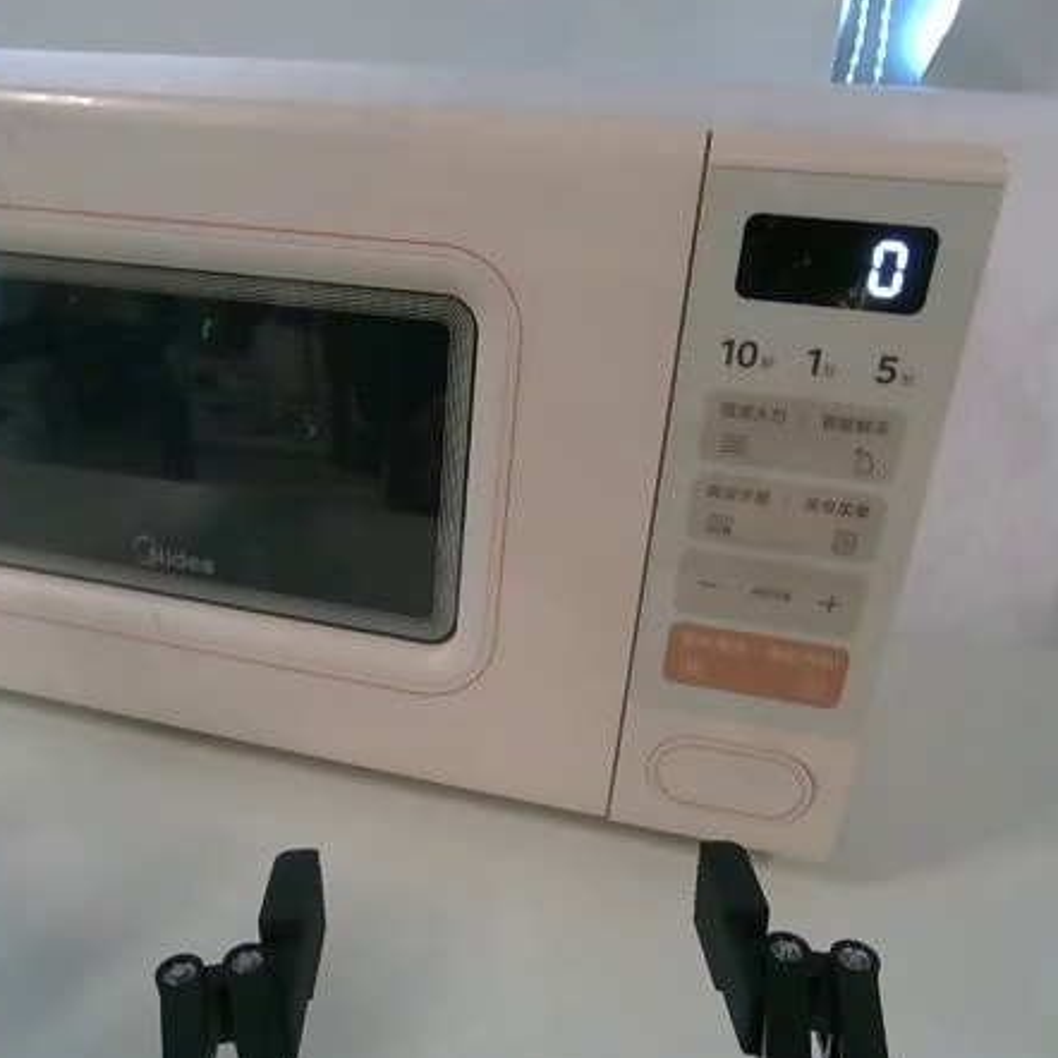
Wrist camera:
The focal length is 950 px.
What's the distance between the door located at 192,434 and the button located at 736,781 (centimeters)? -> 22.7 centimeters
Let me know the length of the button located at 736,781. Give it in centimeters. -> 5.7 centimeters
